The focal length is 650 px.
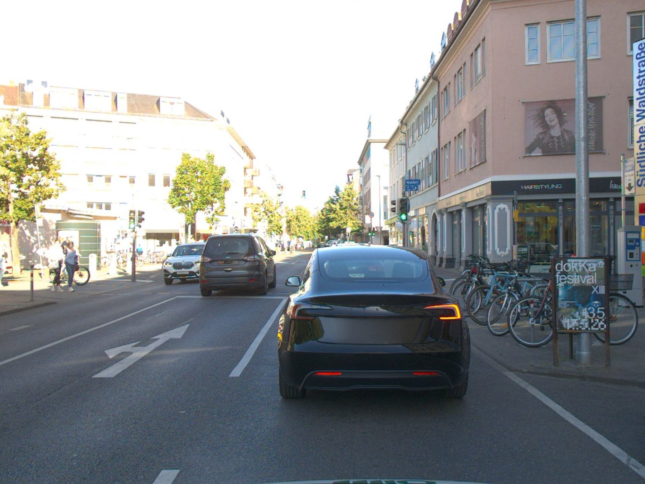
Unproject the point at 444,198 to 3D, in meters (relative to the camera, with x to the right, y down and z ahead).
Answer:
(7.02, -2.38, 37.02)

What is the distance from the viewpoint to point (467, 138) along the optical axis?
3135 cm

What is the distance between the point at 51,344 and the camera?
405 inches

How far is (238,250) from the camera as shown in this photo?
17842 mm

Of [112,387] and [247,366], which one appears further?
[247,366]

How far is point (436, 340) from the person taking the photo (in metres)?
5.49

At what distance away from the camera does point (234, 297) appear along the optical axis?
1792 centimetres

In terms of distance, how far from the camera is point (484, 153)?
2794 centimetres

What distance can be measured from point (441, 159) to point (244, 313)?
2656 centimetres

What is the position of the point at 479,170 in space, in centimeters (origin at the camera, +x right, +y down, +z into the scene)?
(703, -305, 2888)

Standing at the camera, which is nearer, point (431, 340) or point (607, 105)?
point (431, 340)

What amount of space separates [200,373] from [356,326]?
2787mm

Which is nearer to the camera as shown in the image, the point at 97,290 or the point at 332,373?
the point at 332,373

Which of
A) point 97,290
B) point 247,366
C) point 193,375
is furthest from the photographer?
point 97,290

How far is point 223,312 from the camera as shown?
14.4 metres

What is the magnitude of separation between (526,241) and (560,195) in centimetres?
484

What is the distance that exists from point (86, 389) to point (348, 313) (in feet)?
10.2

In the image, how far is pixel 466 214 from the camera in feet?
104

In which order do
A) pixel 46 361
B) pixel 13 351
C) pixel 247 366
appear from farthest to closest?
pixel 13 351 → pixel 46 361 → pixel 247 366

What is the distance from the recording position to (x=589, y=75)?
778 centimetres

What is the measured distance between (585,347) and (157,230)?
250 ft

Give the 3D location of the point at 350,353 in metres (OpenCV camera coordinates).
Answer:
(0.23, 0.89, 5.49)

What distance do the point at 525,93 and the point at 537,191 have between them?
12.5 feet
